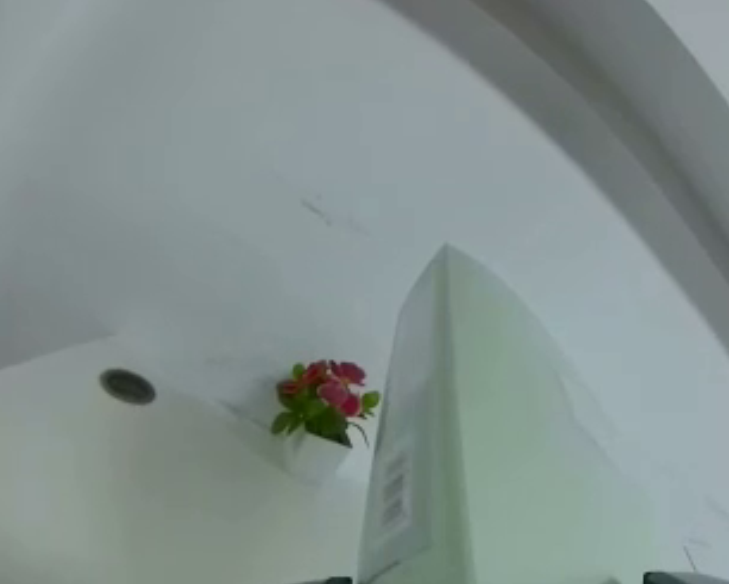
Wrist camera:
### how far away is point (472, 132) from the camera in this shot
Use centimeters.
about 50.7 centimeters

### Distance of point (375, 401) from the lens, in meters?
about 0.428 meters

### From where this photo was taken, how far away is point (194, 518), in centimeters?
about 42.4 centimeters

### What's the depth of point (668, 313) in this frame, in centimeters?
about 48.7 centimeters

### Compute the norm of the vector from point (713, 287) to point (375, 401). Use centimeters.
about 66.0 centimeters

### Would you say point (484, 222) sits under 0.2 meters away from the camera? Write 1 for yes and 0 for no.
0

